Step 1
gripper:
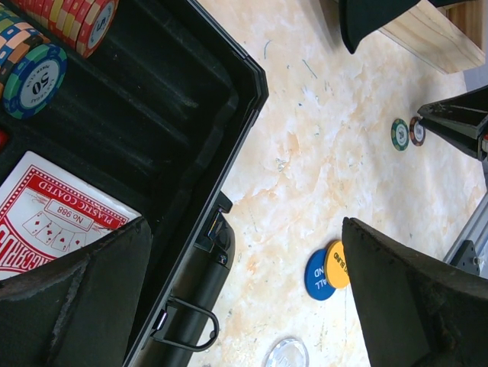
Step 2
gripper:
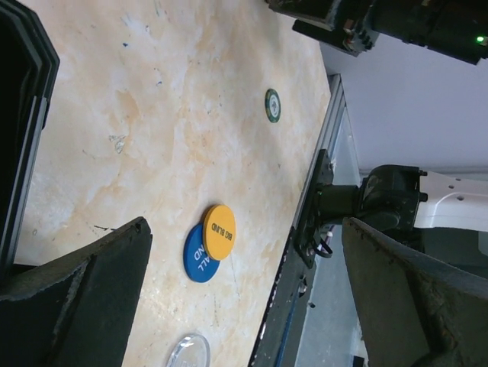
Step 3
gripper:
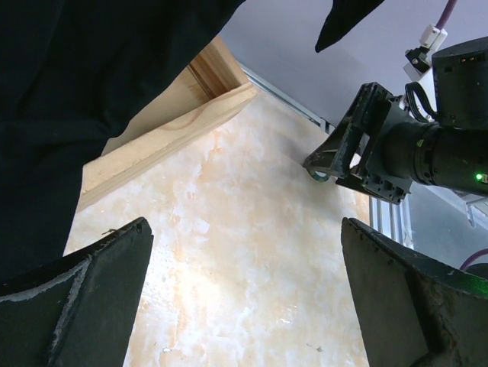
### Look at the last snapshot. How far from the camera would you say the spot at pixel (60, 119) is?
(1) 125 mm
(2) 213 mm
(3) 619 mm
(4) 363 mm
2

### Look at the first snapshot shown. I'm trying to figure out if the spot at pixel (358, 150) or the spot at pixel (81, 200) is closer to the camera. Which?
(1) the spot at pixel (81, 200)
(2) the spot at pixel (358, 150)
1

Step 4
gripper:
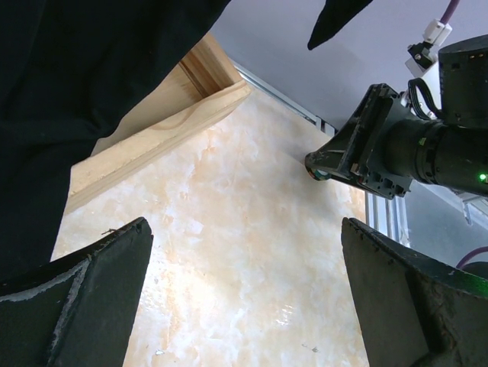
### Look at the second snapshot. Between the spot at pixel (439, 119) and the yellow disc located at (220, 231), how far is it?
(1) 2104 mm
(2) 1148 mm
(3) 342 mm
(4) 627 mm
4

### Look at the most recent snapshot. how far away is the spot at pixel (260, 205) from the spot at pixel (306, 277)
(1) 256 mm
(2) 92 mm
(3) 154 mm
2

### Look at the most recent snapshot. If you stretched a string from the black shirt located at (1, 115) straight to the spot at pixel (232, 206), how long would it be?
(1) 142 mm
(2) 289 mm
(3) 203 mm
3

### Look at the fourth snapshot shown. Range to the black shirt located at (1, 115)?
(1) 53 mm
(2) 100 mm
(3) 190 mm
3

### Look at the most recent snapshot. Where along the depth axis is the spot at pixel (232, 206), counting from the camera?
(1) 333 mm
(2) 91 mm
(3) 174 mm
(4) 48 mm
1

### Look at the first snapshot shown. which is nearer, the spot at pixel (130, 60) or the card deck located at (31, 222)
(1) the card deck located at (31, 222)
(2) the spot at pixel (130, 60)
1

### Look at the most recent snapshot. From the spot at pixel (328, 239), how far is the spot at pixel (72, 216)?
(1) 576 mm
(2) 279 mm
2

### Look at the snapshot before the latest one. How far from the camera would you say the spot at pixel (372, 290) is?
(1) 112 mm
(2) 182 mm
1

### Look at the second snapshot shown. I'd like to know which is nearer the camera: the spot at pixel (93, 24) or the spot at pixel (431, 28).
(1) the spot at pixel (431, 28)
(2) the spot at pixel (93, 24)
2

